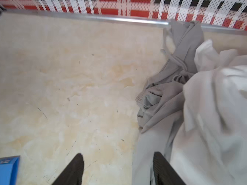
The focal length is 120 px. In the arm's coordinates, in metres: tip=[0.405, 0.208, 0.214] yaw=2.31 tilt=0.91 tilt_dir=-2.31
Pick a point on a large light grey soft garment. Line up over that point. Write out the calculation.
Large light grey soft garment: at (161, 101)
Spot straight below the gripper: (129, 155)
Error right in the picture ≈ 0.071 m
Error up in the picture ≈ 0.093 m
Picture right, in the arm's axes = (cos(yaw), sin(yaw)) = (cos(2.31), sin(2.31)) = (-0.674, 0.739)
Picture up, in the arm's axes = (-sin(yaw), cos(yaw)) = (-0.739, -0.674)
Move = error right * picture right + error up * picture up = 0.071 * (-0.674, 0.739) + 0.093 * (-0.739, -0.674) = (-0.117, -0.010) m
Target = tip + move = (0.405, 0.208) + (-0.117, -0.010) = (0.288, 0.198) m
Length of the move = sqrt((-0.117)^2 + (-0.010)^2) = 0.117 m
Lined up before the move (within 0.02 m)? 0.117 >= 0.02, so no
